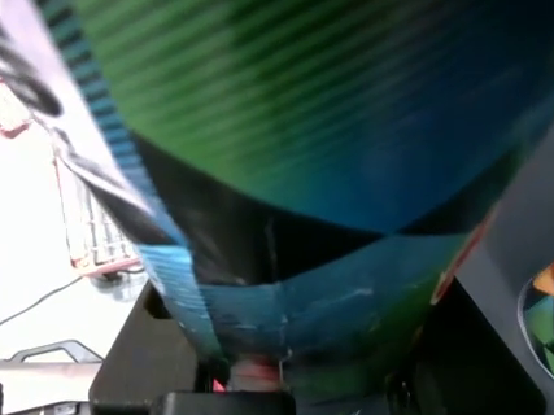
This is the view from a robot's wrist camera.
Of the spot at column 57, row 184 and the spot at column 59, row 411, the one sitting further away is the spot at column 57, row 184.
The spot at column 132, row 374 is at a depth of 78 millimeters.
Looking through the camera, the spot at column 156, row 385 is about 76 millimeters away.
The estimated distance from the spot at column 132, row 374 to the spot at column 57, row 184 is 1372 millimeters.
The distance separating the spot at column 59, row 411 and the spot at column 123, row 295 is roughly 367 millimeters.
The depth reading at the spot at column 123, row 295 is 1154 millimeters.
